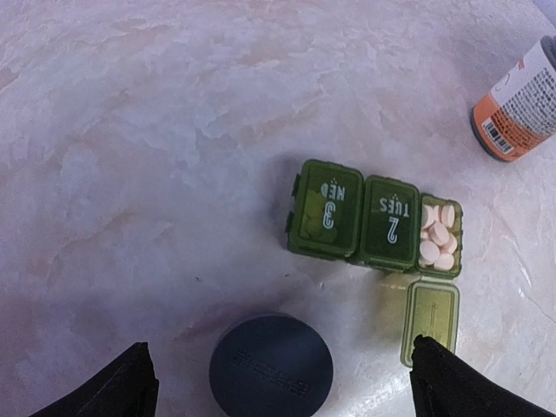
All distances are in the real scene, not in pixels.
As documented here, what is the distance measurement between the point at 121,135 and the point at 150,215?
5.0 centimetres

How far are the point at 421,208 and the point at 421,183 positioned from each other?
0.123 ft

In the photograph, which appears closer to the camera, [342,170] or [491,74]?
[342,170]

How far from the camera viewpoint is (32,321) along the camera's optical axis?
0.115m

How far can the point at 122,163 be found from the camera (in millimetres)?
147

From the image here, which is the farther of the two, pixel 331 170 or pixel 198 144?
pixel 198 144

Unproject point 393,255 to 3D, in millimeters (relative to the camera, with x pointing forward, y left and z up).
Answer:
(125, -49, -20)

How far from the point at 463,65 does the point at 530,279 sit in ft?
0.593

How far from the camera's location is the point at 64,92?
15.4 centimetres

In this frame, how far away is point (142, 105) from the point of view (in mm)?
158

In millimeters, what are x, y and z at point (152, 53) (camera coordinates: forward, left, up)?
(170, 82, 101)

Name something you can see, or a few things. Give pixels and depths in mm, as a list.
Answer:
- orange bottle [519,104]: 140 mm
- dark round cap [272,364]: 111 mm
- containers [360,218]: 129 mm

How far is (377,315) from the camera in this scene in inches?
5.58

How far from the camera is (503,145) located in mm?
168

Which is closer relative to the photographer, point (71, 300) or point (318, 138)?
point (71, 300)

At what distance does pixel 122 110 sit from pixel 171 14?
0.295 ft

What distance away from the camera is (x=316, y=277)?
0.471 ft

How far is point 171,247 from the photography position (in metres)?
0.138
